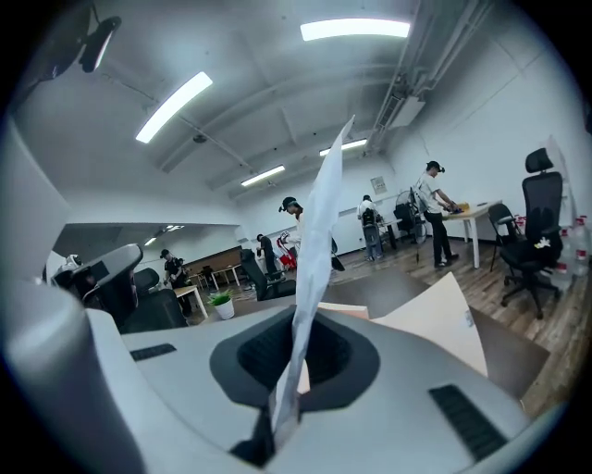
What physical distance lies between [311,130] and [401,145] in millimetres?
2545

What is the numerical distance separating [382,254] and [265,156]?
3.920 meters

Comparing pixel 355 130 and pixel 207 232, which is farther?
pixel 207 232

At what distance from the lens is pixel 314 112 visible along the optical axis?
233.0 centimetres

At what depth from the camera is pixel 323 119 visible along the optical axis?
2.583m

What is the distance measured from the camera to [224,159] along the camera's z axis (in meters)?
3.007

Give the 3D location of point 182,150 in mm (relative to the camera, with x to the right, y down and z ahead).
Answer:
(-2416, -1810, 2121)

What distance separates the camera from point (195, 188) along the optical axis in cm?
316.7

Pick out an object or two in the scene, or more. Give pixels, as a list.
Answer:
- paper (319,241)

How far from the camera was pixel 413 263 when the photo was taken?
7.012 feet

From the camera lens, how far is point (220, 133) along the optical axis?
82.19 inches

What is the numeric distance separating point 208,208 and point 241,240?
1785 millimetres

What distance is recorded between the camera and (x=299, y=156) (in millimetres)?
3676

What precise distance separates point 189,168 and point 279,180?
2.730 metres

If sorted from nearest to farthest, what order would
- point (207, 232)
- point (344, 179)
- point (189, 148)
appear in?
1. point (189, 148)
2. point (344, 179)
3. point (207, 232)

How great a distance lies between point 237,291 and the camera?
4026mm

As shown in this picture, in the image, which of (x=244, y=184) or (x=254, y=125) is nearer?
(x=254, y=125)

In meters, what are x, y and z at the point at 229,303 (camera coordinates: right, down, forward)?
(-0.394, 0.374, 0.706)
